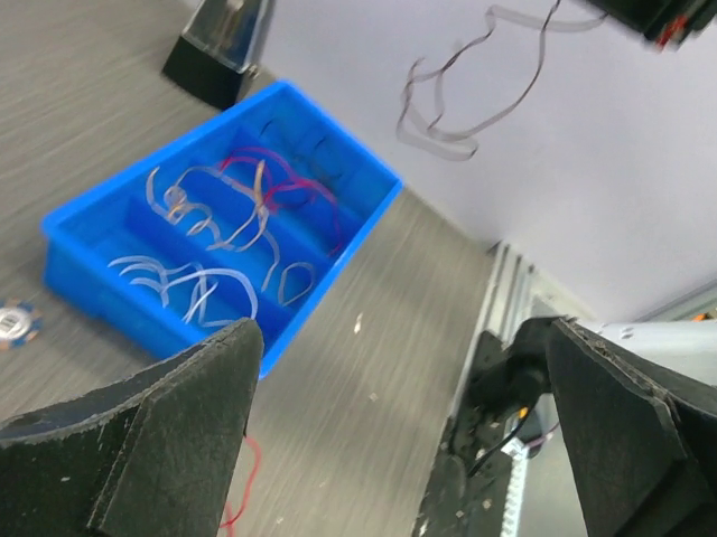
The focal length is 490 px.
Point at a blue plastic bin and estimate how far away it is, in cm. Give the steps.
Pixel: (108, 226)
Edge pixels: (137, 163), (322, 295)
Size in the image = √((322 - 137)² + (295 - 163)²) = 227 px
Actual size ≈ 19.7 cm
Depth = focal length · actual size / size in the image = 490 · 19.7 / 227 = 42.5 cm
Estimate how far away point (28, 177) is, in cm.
44.0
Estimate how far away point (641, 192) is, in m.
0.731
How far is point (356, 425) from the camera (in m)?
0.509
